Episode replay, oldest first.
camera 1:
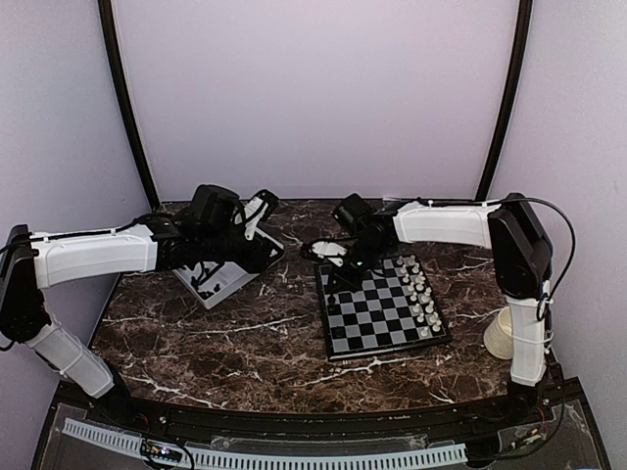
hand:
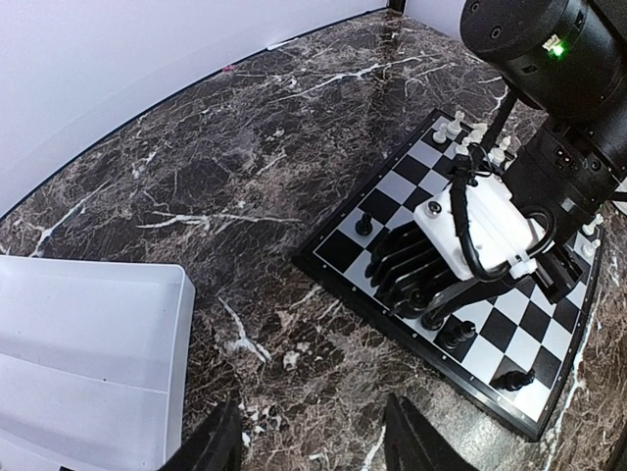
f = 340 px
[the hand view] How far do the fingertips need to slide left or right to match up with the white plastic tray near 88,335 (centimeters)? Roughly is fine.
21 cm to the left
